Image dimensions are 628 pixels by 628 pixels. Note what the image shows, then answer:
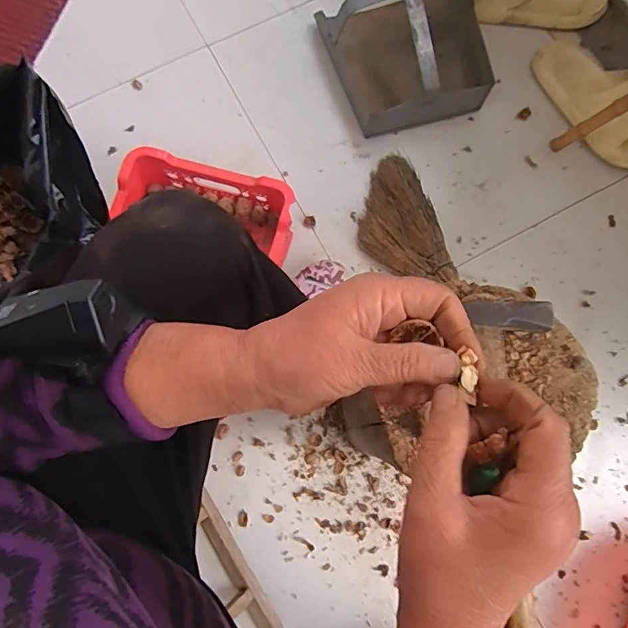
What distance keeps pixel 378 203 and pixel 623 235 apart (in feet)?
1.45

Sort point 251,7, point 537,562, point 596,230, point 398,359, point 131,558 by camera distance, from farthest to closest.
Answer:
point 251,7 → point 596,230 → point 131,558 → point 398,359 → point 537,562

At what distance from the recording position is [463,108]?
0.84 m

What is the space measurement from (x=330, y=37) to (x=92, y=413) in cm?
81.8

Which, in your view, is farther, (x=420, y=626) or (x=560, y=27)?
(x=560, y=27)

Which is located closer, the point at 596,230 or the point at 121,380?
the point at 121,380

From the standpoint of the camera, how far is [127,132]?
2.773 feet

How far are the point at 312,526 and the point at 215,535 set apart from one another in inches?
5.77

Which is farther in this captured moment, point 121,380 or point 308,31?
point 308,31

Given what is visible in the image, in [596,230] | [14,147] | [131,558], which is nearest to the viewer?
[131,558]

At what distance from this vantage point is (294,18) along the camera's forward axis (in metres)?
0.91

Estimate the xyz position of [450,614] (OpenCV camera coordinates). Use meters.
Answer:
(0.058, 0.129, 0.194)

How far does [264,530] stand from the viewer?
70.1cm

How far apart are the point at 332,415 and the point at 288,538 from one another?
19.8 cm

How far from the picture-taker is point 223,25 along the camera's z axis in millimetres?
889

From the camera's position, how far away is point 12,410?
25.1cm

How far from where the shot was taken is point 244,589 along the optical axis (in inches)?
25.56

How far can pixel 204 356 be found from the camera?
0.802 ft

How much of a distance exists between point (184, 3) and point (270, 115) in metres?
0.27

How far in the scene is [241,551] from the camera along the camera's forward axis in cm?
67.5

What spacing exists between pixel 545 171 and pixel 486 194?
0.12 metres

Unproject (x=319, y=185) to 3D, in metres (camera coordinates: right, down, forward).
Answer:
(0.010, -0.230, 0.833)

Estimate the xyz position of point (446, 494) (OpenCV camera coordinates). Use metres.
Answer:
(0.058, 0.079, 0.199)
